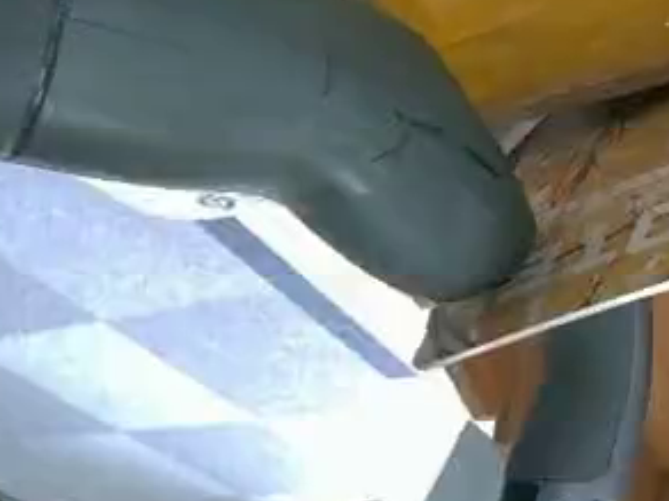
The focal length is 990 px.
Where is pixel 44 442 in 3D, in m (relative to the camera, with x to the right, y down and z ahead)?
(-0.824, 0.566, 3.024)

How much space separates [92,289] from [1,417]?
980mm

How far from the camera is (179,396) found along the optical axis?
2.462m

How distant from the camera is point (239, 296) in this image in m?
1.972

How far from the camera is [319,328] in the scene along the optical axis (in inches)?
78.49

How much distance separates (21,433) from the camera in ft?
9.817

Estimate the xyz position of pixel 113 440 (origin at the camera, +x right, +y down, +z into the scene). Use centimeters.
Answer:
(-59.9, 53.2, 285.7)

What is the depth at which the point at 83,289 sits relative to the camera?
2.125 m

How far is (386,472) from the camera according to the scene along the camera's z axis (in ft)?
8.410

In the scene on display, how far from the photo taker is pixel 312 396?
2.270m

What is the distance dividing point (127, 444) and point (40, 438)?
0.288 m

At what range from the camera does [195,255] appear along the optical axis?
188.1 cm

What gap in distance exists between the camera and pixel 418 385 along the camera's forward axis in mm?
2091

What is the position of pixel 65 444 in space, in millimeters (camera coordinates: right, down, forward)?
(-756, 566, 2980)
